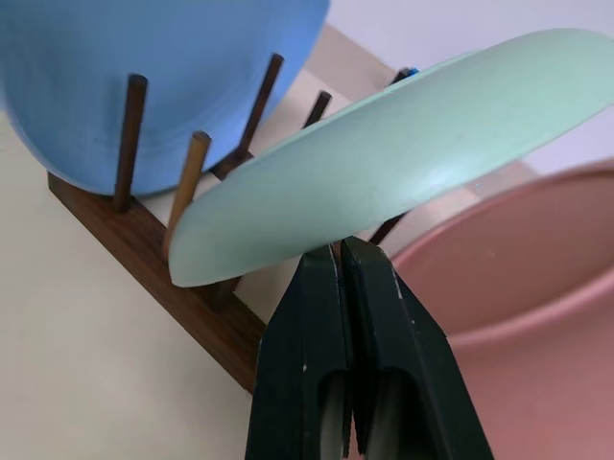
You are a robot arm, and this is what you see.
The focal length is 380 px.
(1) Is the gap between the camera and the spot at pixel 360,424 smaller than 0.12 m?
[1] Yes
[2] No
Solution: 1
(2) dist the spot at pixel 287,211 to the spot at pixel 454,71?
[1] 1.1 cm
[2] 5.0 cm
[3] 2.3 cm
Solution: 2
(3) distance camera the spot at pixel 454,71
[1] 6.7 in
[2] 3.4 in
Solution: 2
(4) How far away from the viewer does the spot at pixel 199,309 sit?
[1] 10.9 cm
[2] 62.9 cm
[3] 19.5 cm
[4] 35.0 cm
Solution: 3
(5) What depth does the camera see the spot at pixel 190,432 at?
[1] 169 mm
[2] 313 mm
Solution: 1
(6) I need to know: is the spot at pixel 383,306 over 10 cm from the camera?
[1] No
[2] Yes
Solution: 1
